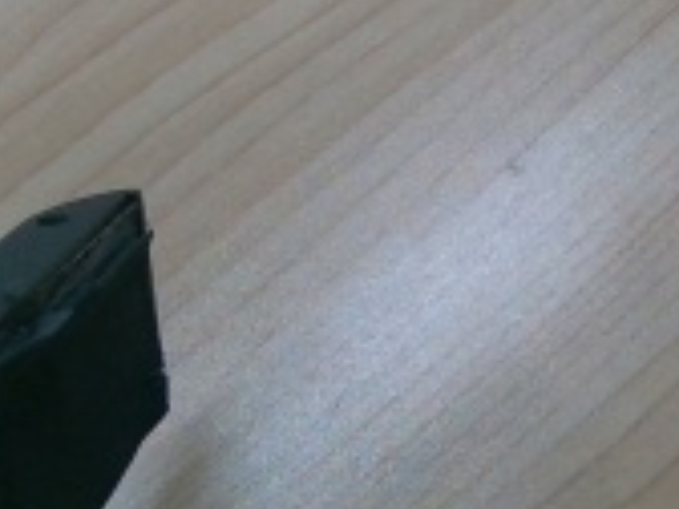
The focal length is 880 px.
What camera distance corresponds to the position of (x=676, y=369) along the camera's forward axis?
0.417 ft

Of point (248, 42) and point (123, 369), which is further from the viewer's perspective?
point (248, 42)

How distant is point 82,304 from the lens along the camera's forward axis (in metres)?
0.085

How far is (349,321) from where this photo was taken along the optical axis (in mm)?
132

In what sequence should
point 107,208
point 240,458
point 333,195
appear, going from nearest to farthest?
point 107,208 < point 240,458 < point 333,195

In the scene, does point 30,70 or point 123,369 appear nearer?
point 123,369

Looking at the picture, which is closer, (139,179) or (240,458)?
(240,458)

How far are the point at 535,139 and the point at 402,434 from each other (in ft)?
0.187

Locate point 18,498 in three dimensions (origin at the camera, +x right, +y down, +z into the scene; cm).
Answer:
(-2.6, 2.0, 7.6)

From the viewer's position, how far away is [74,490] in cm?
8.6

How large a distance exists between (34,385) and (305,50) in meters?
0.095

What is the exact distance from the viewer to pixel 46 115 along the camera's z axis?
0.150 m

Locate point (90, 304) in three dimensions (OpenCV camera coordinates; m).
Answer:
(-0.023, 0.005, 0.087)

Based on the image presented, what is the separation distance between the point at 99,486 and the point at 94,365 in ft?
0.043

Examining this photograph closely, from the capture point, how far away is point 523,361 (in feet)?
0.421

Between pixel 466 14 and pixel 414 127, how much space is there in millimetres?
29

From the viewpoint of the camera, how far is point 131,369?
0.097 meters

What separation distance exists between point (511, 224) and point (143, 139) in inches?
2.42

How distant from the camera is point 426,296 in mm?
134

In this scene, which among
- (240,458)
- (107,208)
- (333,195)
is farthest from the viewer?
(333,195)

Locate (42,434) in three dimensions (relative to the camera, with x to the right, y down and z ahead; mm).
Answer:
(-26, 16, 80)

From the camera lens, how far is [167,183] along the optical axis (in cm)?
14.4

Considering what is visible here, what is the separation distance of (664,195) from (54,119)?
102 millimetres
